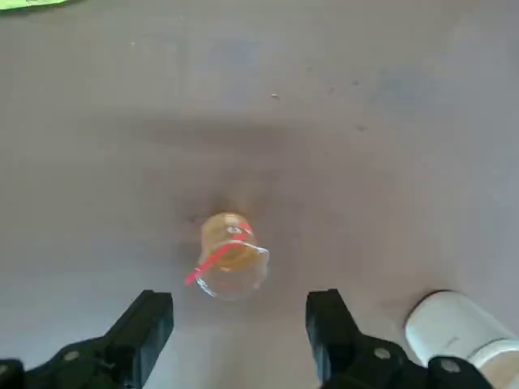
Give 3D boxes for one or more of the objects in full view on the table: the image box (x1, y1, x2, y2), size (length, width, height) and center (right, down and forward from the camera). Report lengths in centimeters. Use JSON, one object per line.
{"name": "clear plastic cup", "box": [187, 213, 269, 301], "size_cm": [8.0, 7.9, 9.2], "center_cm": [-3.7, 7.0, 39.7]}

